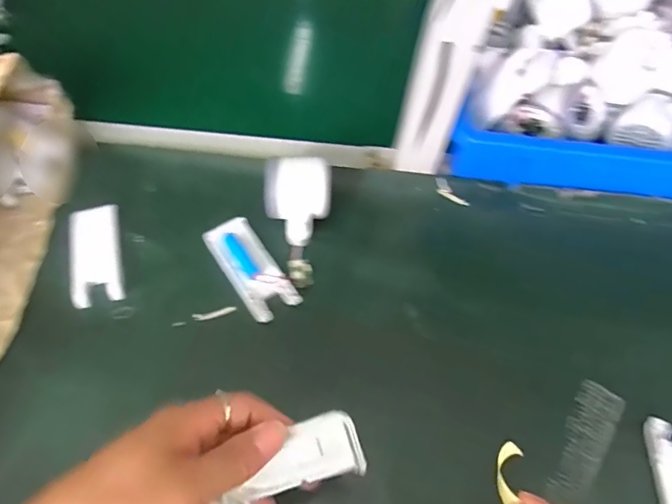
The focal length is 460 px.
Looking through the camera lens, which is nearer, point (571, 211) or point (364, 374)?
point (364, 374)

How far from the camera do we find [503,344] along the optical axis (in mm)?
412

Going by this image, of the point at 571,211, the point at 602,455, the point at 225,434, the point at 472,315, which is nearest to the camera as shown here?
the point at 225,434

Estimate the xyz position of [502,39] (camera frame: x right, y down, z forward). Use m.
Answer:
(0.186, -0.239, 0.535)

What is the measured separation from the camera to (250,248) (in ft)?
1.402

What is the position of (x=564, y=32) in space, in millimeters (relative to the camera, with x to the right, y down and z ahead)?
(244, -236, 517)

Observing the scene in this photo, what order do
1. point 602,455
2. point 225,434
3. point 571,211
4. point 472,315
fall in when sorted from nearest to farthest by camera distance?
point 225,434 → point 602,455 → point 472,315 → point 571,211

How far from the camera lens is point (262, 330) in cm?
39.3

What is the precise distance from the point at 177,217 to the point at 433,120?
259 mm

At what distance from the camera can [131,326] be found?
0.396 metres

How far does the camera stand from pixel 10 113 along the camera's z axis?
0.462m

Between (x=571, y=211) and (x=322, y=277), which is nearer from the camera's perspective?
(x=322, y=277)

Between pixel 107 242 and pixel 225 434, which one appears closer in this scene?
pixel 225 434

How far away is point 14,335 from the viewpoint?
38.6cm

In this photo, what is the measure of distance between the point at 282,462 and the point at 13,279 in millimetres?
310

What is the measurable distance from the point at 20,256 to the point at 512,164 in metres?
0.470

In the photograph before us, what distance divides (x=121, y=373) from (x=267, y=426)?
0.612 ft

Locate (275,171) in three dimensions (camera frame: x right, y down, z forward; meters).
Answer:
(-0.055, -0.072, 0.411)

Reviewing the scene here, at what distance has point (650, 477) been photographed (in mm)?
356

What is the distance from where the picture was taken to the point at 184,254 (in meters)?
0.432

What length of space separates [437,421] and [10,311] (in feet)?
1.242

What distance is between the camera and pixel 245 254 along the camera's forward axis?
0.424 metres

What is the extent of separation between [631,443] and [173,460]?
34.0 centimetres
